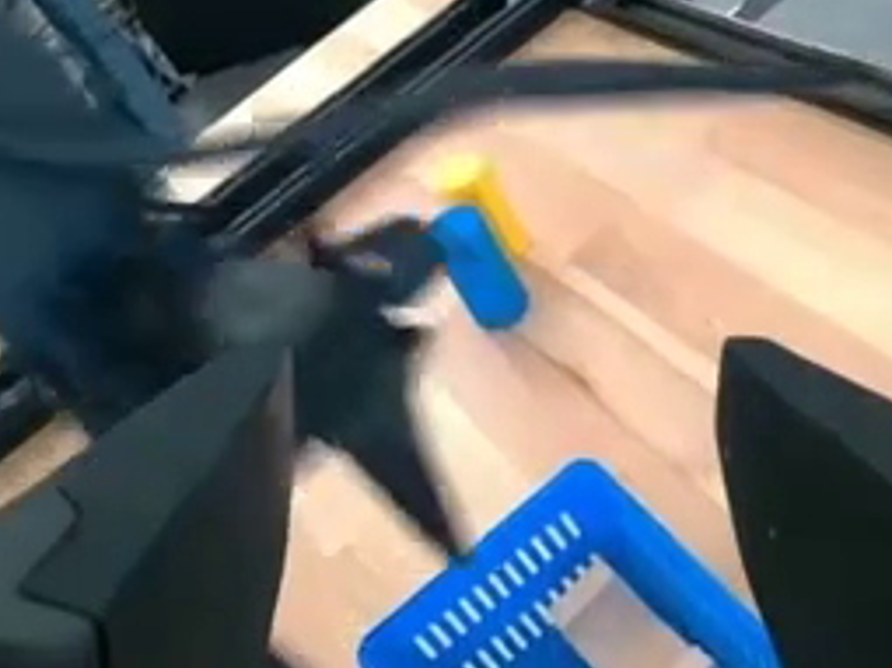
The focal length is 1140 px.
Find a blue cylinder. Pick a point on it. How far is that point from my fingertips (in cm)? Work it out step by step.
Where the fingertips would meet: pixel (504, 414), depth ≈ 10.9 cm
Blue cylinder: pixel (480, 271), depth ≈ 56.0 cm
Forward = object depth − fingertip depth = 56.0 − 10.9 = 45.1 cm
Right of the fingertips ≈ 3.2 cm
Down from the fingertips ≈ 0.6 cm
Distance = √(forward² + right² + down²) = √(45.1² + 3.2² + 0.6²) = 45.2 cm
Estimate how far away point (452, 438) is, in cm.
53.5
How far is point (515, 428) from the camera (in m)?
0.520
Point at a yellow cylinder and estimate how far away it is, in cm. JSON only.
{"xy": [466, 180], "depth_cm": 57.4}
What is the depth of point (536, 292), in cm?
57.8
